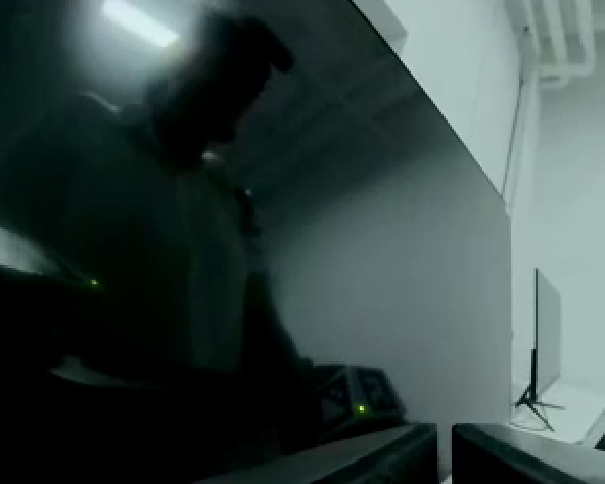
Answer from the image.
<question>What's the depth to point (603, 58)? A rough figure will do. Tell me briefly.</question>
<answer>1.4 m from the camera.</answer>
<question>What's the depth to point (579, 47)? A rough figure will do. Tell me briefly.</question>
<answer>1.3 m from the camera.</answer>
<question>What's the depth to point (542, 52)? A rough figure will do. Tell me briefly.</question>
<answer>1.4 m from the camera.</answer>
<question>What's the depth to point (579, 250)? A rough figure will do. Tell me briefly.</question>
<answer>1.2 m from the camera.</answer>
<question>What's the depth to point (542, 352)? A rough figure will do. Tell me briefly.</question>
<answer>0.6 m from the camera.</answer>
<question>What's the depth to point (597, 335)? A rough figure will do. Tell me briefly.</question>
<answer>1.0 m from the camera.</answer>
